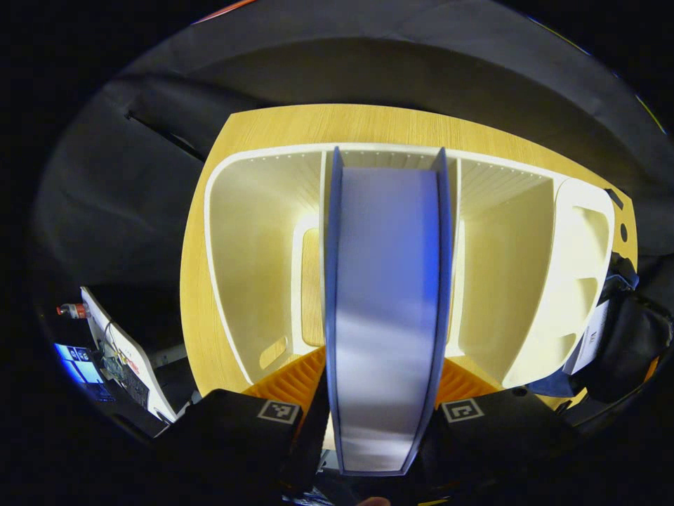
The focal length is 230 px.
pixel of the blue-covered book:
<384, 295>
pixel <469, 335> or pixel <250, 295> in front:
Pixel <250, 295>
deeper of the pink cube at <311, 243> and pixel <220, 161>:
Not in view
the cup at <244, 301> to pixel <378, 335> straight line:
No cup in this image
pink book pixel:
Not in this picture
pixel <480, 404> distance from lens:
5 centimetres
